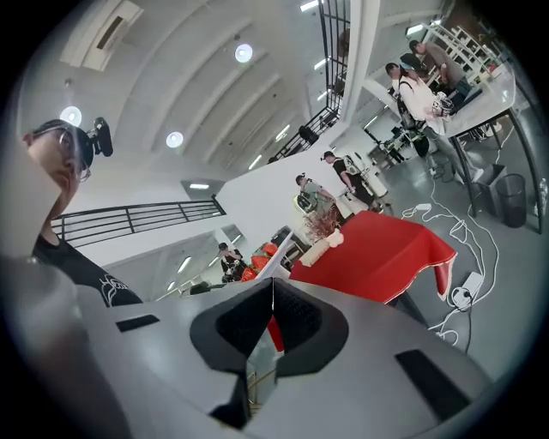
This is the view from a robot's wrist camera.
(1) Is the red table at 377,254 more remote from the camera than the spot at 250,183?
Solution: no
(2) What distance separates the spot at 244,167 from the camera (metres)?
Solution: 6.401
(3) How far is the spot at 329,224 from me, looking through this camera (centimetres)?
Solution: 69.3
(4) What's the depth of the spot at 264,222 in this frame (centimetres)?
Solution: 393.5
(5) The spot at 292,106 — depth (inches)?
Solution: 192.7
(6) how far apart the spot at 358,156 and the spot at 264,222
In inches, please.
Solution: 116.0
